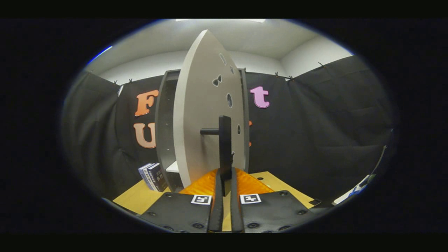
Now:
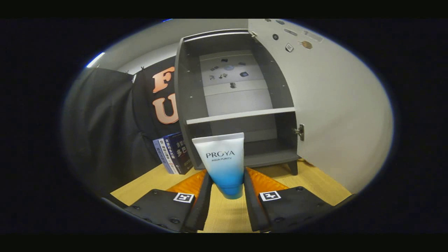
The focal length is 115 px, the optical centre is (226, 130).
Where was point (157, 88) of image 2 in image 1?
[139, 111]
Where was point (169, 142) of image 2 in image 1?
[151, 172]
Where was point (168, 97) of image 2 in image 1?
[148, 125]
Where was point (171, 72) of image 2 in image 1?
[154, 98]
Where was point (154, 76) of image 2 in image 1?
[138, 96]
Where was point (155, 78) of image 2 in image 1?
[139, 98]
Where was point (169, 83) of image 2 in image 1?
[150, 110]
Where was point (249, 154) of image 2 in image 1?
hidden
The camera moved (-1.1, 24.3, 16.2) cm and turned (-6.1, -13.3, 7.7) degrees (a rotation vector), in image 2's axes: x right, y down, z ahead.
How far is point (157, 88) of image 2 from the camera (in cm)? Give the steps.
Same point in image 1: (139, 111)
Lens distortion: too large to triangulate
Depth by eye ≈ 88.8 cm
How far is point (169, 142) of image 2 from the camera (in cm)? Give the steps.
Same point in image 1: (151, 172)
Lens distortion: too large to triangulate
Depth by eye ≈ 50.8 cm
